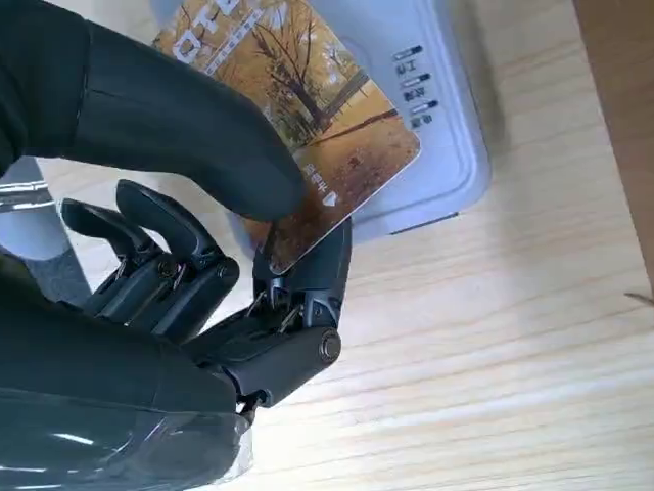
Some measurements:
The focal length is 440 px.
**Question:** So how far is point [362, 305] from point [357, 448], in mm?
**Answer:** 70 mm

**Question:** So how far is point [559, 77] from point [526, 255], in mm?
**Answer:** 62 mm

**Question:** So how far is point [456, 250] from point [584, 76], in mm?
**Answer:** 71 mm

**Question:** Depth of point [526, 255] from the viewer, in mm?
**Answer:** 168 mm

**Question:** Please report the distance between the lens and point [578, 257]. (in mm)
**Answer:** 166 mm

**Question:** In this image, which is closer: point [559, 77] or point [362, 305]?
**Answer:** point [559, 77]

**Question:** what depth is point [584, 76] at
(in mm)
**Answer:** 152 mm

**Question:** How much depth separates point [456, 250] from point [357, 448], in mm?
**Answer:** 29 mm

